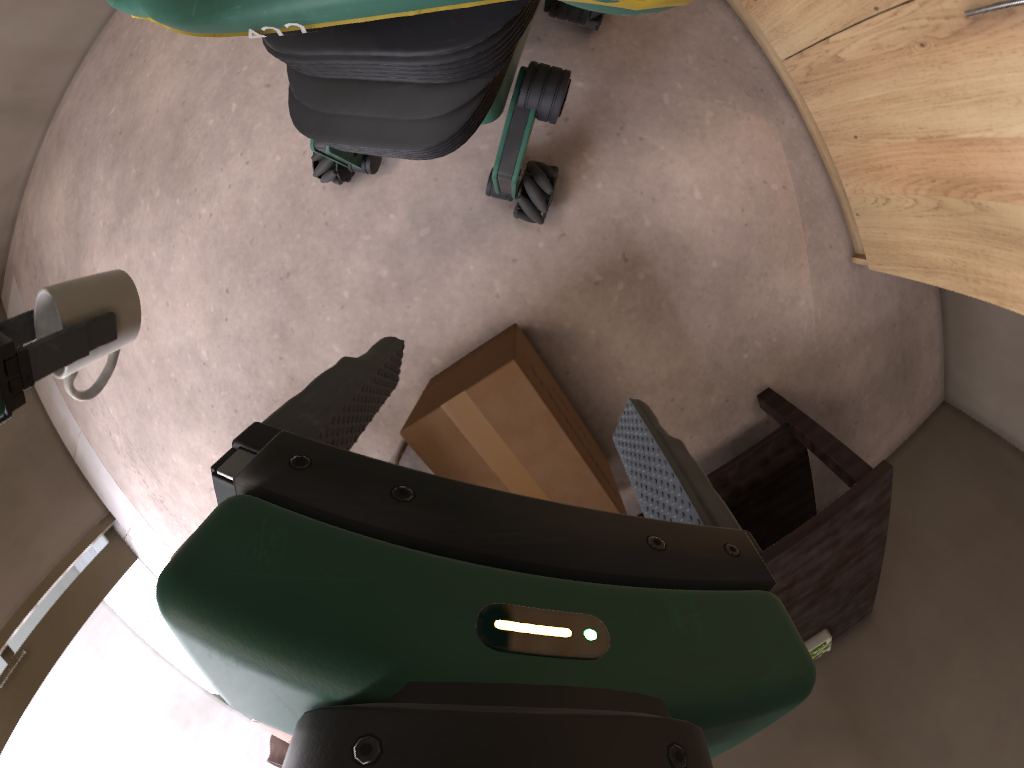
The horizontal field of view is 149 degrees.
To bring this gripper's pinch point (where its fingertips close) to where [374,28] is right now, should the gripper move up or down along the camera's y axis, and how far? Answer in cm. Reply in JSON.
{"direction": "up", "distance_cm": 32.3}

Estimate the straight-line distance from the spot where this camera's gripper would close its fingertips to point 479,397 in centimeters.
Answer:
42.0

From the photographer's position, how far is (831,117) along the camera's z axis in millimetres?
487

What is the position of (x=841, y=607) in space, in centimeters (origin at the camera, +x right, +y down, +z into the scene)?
(80.1, 54.3, 58.9)

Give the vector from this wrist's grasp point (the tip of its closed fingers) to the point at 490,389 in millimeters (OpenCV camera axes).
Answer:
(-34, 5, 411)

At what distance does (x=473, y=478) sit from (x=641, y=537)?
0.61m

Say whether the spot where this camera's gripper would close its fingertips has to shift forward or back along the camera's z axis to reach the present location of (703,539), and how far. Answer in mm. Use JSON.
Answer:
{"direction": "back", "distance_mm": 112}

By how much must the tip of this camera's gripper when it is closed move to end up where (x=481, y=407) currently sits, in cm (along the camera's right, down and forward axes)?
(-4.9, 3.3, 42.3)

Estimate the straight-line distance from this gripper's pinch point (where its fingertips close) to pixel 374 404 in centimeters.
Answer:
6.7

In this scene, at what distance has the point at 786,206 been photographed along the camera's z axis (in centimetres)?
69.7

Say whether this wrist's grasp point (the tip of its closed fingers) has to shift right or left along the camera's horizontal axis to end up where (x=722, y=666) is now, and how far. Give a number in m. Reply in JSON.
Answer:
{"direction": "right", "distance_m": 0.032}

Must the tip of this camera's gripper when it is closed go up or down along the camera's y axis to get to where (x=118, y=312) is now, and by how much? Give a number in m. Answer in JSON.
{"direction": "up", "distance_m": 0.066}

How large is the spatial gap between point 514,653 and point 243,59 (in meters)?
1.21

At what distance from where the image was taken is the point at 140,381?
2.914 ft

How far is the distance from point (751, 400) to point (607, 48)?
35.89 inches

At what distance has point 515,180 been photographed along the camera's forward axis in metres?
0.51

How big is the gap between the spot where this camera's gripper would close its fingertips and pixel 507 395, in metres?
0.41

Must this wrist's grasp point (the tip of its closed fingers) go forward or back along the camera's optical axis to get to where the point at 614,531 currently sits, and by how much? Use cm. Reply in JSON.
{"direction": "back", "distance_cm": 11.4}

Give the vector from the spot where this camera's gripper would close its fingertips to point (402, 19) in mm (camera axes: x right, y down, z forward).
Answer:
(-98, -326, 41)

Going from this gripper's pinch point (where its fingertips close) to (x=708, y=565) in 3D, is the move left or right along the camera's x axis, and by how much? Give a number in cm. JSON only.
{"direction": "right", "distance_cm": 3.9}
